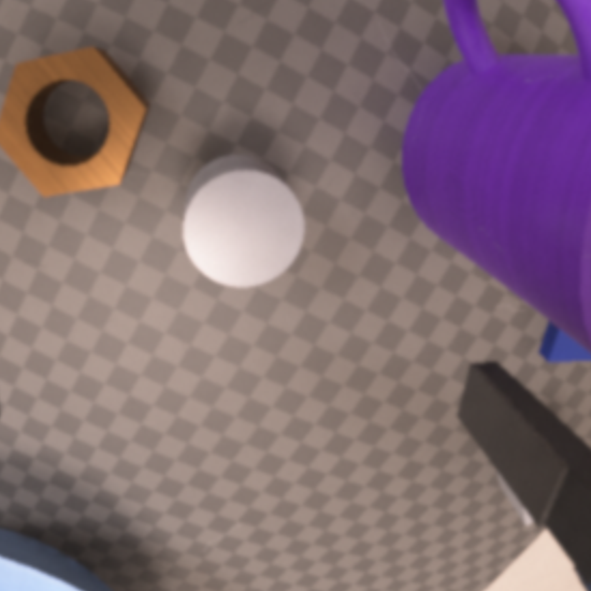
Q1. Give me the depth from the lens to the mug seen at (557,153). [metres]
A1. I'd estimate 0.099 m.

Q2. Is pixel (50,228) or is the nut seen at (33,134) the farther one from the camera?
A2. Looks like pixel (50,228).

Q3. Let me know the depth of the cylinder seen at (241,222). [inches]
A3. About 5.8 in from the camera.

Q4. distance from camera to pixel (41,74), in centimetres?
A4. It's 12.9 cm away.

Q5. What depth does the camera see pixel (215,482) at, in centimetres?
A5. The depth is 21.6 cm.

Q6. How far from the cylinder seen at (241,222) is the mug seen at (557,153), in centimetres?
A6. About 8.2 cm apart.

